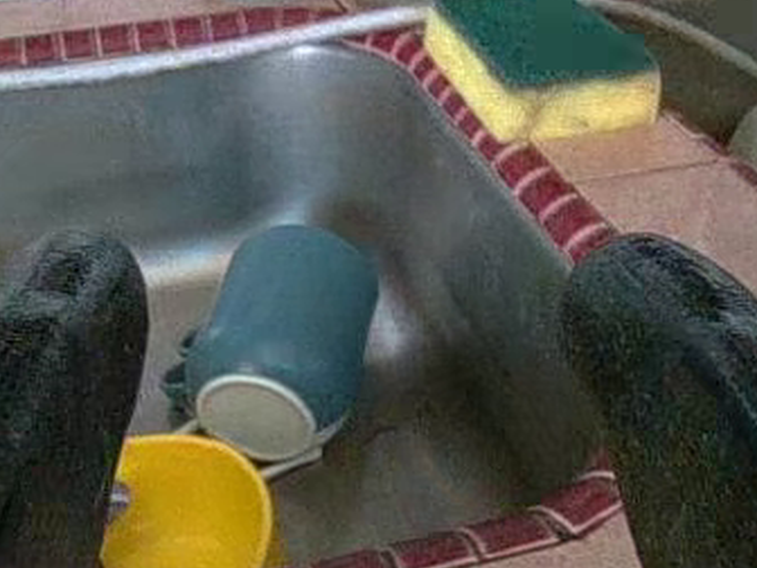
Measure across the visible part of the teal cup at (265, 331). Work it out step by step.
Physical span ≈ 7.7 cm
Edges: (214, 304), (361, 383)
Span in the image = √((361 - 214)² + (383 - 304)²) = 167 px
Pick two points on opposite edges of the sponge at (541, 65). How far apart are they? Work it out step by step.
Physical span ≈ 8.8 cm
Edges: (442, 72), (653, 58)
Span in the image = √((653 - 442)² + (72 - 58)²) = 211 px
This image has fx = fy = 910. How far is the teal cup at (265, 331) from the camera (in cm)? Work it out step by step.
Depth = focal length × physical span / span in the image = 910 × 7.7 / 167 = 42.0 cm
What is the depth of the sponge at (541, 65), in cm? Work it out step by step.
Depth = focal length × physical span / span in the image = 910 × 8.8 / 211 = 38.0 cm
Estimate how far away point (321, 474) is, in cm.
40.9
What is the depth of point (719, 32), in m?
0.538
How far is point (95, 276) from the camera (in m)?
0.093
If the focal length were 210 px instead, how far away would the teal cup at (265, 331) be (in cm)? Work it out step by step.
Depth = focal length × physical span / span in the image = 210 × 7.7 / 167 = 9.7 cm
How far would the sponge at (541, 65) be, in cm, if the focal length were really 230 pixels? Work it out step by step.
Depth = focal length × physical span / span in the image = 230 × 8.8 / 211 = 9.6 cm
